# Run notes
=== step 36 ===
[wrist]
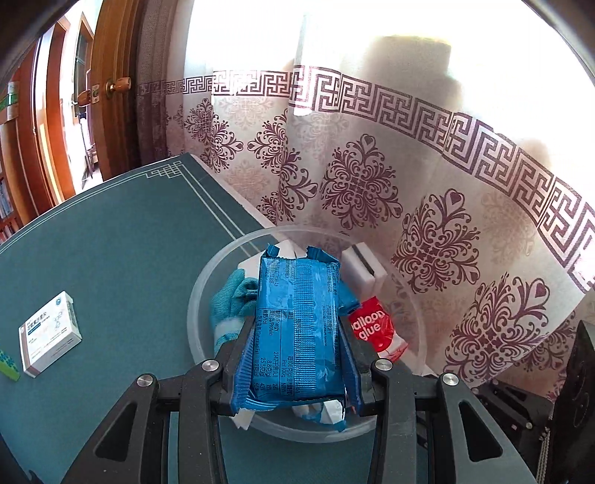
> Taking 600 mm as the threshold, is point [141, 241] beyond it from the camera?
no
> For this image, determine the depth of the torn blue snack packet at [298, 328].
roughly 106 mm
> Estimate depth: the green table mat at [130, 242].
roughly 249 mm
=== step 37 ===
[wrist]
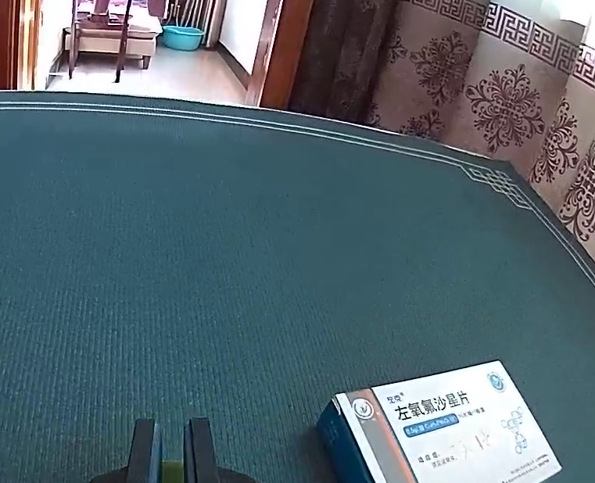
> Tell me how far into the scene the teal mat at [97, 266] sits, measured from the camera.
roughly 208 mm
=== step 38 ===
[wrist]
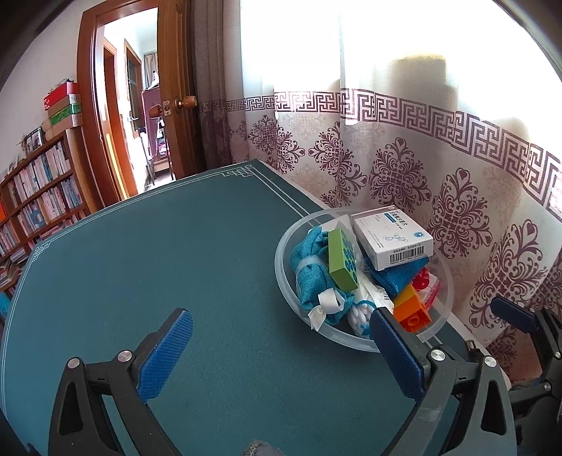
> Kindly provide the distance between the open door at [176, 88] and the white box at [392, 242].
roughly 852 mm
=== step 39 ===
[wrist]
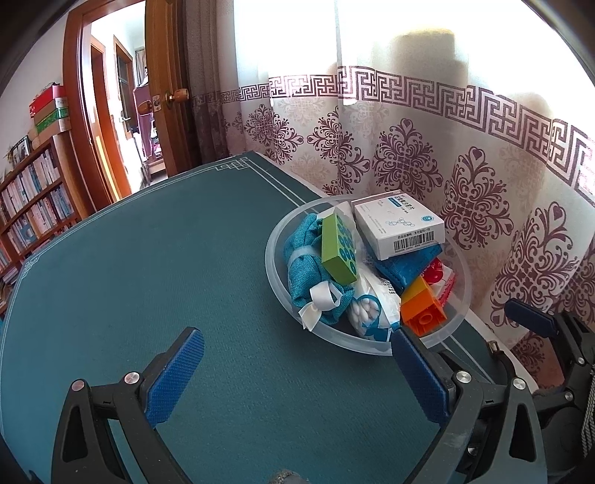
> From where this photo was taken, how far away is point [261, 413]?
roughly 149 mm
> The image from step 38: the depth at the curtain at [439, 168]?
roughly 236 mm
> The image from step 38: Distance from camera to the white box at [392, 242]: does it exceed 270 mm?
no
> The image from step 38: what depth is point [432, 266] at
roughly 242 mm
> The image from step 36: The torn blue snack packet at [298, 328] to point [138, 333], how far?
roughly 177 mm
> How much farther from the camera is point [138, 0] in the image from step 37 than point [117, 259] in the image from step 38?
2309 mm
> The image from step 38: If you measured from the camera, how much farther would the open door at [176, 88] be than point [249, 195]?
roughly 138 mm
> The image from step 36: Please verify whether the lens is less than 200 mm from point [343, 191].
no
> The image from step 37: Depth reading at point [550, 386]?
roughly 251 mm
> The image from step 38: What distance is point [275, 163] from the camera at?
roughly 745 mm
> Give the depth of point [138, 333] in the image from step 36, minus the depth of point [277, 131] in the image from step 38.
-280 mm
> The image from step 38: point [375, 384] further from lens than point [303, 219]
no
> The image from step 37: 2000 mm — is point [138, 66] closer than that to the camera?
no
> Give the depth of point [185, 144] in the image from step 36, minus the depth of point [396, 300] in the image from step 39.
391 mm
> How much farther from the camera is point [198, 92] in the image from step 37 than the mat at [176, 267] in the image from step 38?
2634 mm
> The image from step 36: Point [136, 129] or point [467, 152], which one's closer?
point [467, 152]
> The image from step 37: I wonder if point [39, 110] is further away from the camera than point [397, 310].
yes
